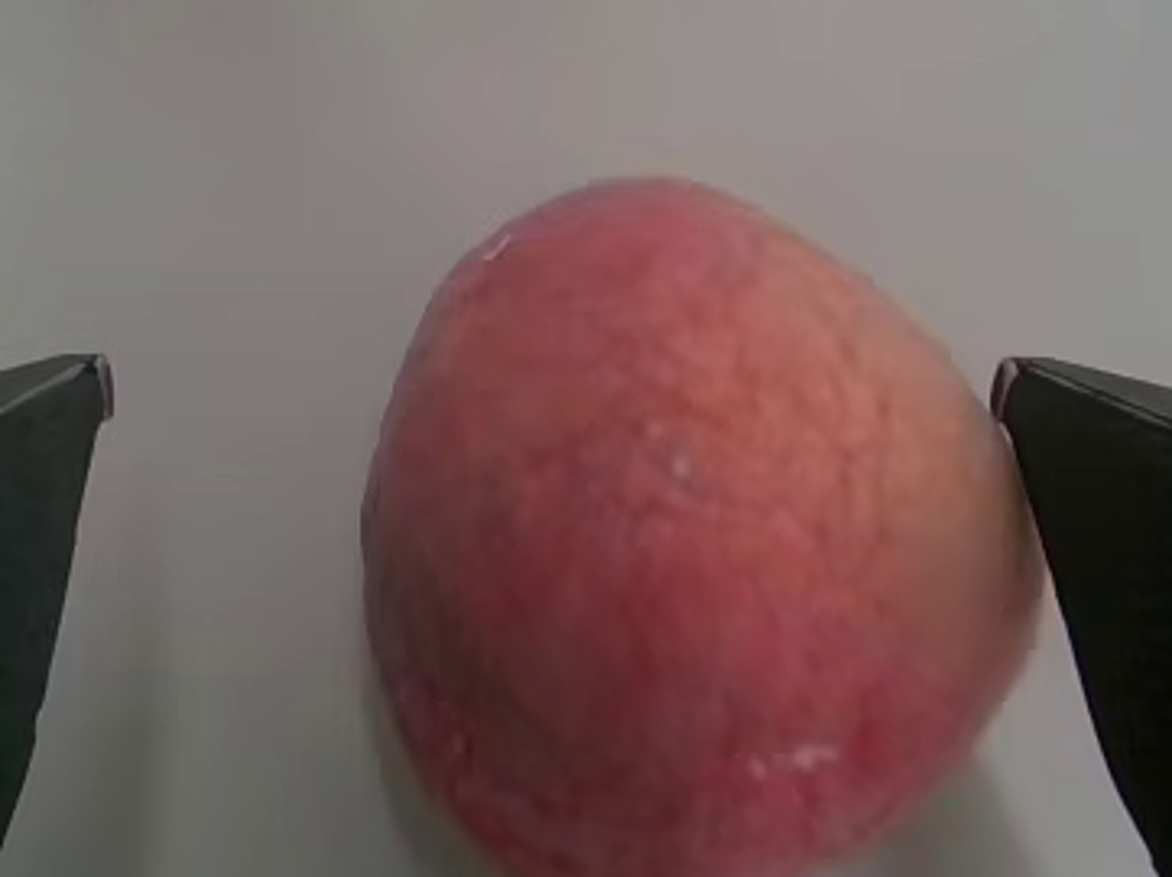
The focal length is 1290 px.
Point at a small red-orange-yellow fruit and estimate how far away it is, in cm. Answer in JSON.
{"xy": [702, 553], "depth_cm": 8.0}
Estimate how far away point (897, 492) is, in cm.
8.5
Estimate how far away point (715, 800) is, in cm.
8.1
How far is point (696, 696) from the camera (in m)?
0.079
